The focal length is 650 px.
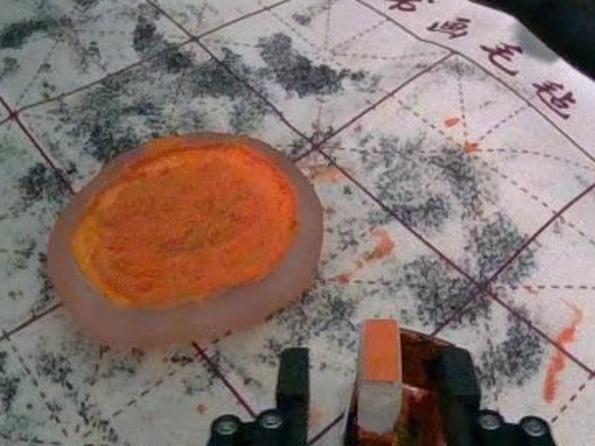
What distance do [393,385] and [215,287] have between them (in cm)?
10.6

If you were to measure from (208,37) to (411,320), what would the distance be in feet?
0.63

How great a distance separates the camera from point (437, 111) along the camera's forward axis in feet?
1.01

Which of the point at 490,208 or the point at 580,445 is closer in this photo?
the point at 580,445

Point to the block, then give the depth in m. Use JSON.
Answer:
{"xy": [379, 389], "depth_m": 0.149}

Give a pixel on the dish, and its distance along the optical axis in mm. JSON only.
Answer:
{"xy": [188, 229], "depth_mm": 257}

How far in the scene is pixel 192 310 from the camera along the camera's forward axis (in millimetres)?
235

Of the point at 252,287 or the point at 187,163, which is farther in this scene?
the point at 187,163

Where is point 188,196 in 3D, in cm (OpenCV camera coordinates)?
(-4.3, -1.1, 26.6)

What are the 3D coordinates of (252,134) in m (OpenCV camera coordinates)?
(-0.020, -0.042, 0.305)

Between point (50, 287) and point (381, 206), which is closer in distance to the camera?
point (50, 287)

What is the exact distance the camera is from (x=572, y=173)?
0.29m

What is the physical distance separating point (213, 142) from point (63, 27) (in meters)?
0.13

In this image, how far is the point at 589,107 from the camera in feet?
1.05

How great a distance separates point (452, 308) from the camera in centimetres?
25.2

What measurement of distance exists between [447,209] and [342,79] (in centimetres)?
9.6

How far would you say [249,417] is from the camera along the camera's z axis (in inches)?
8.94

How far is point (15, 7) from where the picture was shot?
36.0 centimetres

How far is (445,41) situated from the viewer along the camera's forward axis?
1.127 feet
